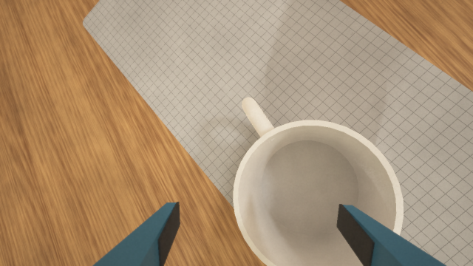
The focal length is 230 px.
**wrist view, fingers at point [224, 20], up or down?**
up

**Say which of the mug and point [406, 187] is closer to the gripper's fingertips.**
mug

**L/R offset to point [224, 20] from the tips? In centimeters, please.**
2.2 left

**How far does point [217, 172] sit from the gripper fingertips? In centimeters, please. Number only.**
12.9

**What advance is still needed to bring the fingertips level with point [224, 20]? In centimeters, please. Number only.**
17.6

